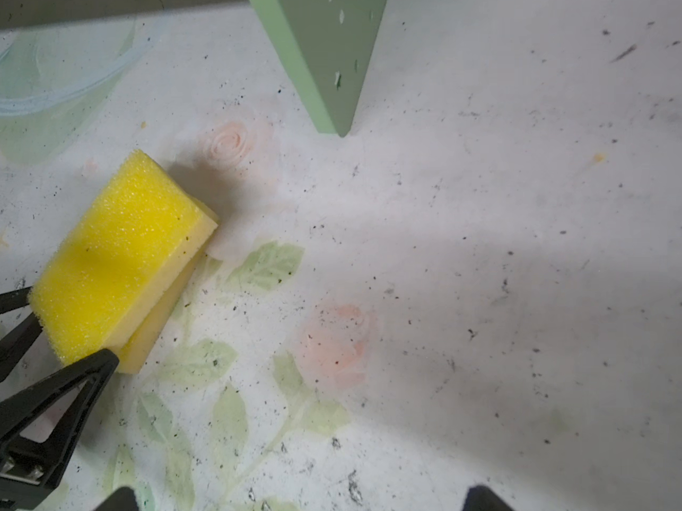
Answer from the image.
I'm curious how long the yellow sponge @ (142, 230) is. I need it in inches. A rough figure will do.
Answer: Around 5 in long.
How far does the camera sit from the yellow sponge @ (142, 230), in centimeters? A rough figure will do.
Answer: That's 20 cm.
